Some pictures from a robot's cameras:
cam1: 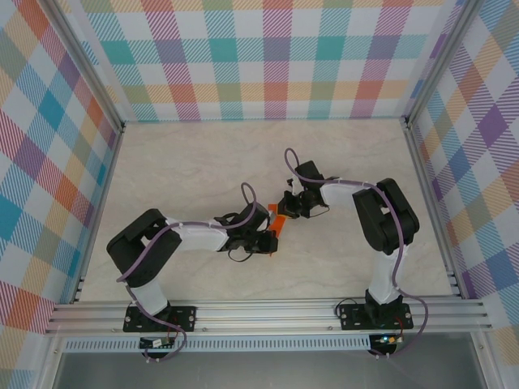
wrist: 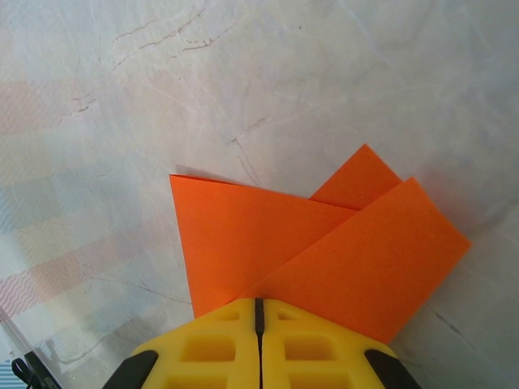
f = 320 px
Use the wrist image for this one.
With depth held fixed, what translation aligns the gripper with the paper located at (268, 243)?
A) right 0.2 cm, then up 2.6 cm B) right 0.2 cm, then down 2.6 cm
A
